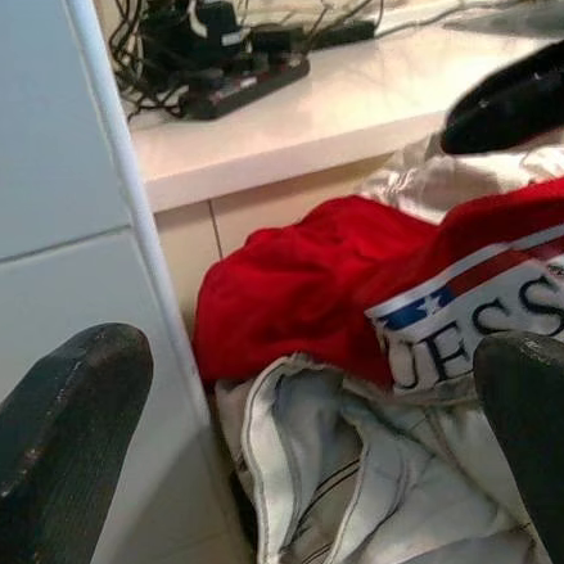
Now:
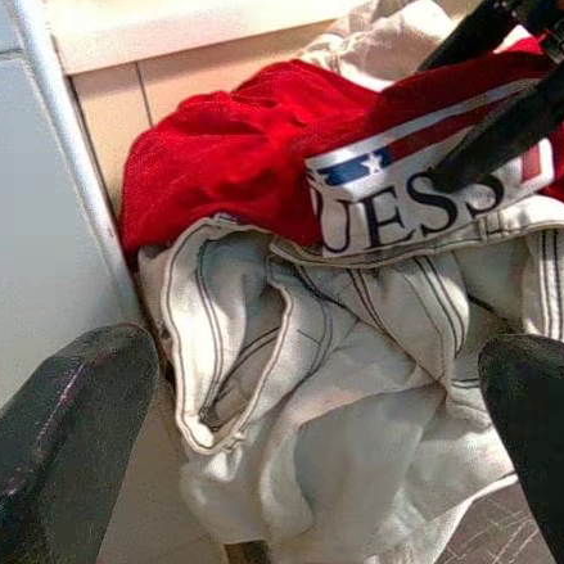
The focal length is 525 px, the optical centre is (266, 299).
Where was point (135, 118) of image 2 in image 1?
[207, 248]
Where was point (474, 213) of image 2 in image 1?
hidden
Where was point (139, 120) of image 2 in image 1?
[210, 249]
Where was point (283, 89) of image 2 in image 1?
[346, 224]
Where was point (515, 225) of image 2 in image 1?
out of view
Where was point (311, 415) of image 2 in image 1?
[394, 560]
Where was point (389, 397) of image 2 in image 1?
[474, 543]
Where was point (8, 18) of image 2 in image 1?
[123, 202]
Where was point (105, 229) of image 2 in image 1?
[188, 363]
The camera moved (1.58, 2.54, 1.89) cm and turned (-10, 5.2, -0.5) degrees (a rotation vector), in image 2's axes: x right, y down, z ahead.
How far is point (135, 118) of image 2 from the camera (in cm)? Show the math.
In image 1: (207, 248)
Lens distortion: small
Without the rotation = (207, 248) rotated by (10, -5.2, 0.5) degrees = (156, 151)
Parallax in y = 151 - 118 = 33 px
Pixels from centre = 151 - 299 = -148 px
Depth = (focal length × move down - pixels from centre × move ahead) / parallax = (525 × 2.54 - (-148) × 1.89) / 33 = (1333.5 - (-279.72)) / 33 = 1613.22 / 33 = 48.9 cm
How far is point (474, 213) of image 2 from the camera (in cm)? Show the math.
In image 1: hidden, so can't triangulate
Depth by eye ≈ 27.3 cm
